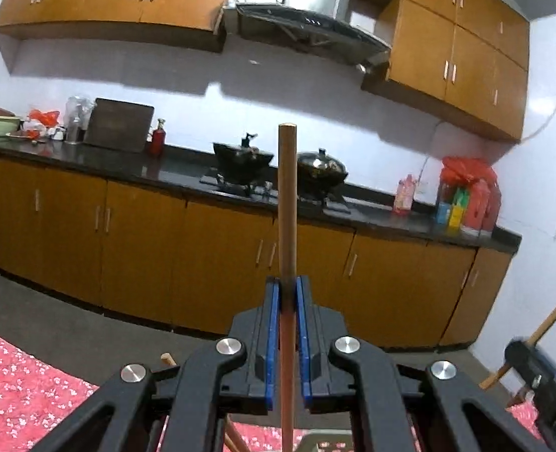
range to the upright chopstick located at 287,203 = 0.1m.
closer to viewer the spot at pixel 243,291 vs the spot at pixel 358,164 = The spot at pixel 243,291.
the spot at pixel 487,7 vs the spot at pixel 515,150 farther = The spot at pixel 515,150.
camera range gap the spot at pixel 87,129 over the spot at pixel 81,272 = 0.3m.
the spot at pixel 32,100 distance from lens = 1.5m.
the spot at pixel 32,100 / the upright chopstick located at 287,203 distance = 2.4m.
